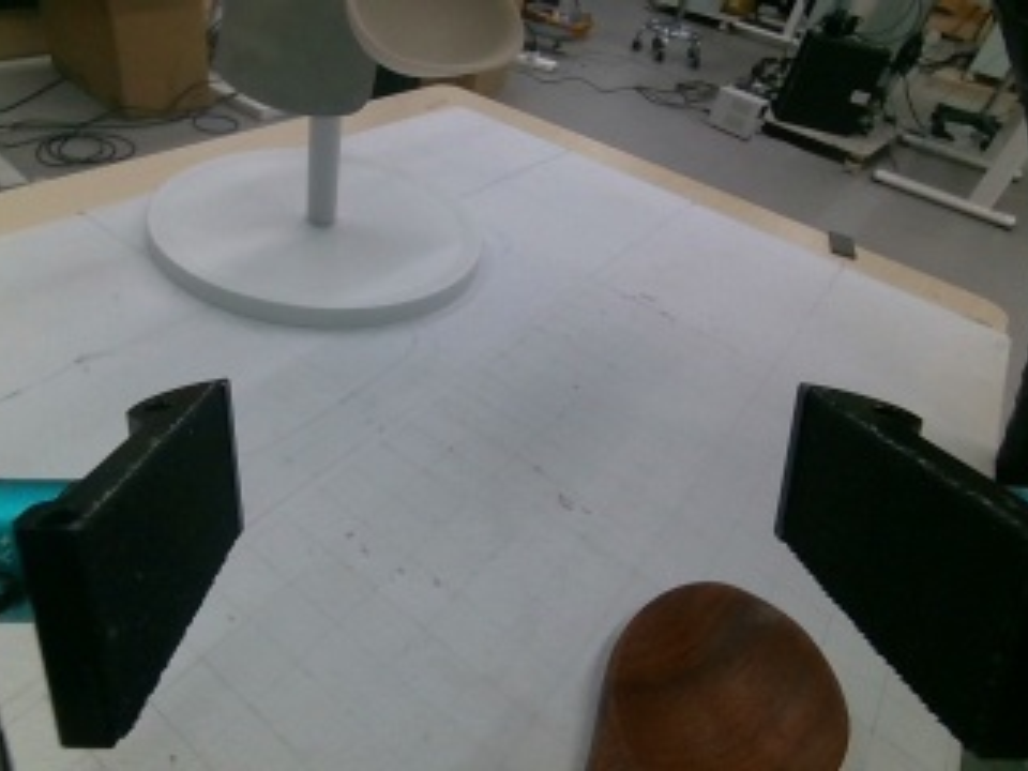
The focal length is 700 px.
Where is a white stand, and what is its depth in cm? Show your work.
Location: (361, 265)
Opposite edges: (149, 223), (470, 223)
Apparent size = 470 − 149 = 321 px
Physical size ≈ 20.1 cm
Distance from the camera = focal length × physical size ÷ apparent size = 700 × 20.1 ÷ 321 = 43.8 cm
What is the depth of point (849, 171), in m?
2.707
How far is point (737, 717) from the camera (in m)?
0.231
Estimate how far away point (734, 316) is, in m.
0.457
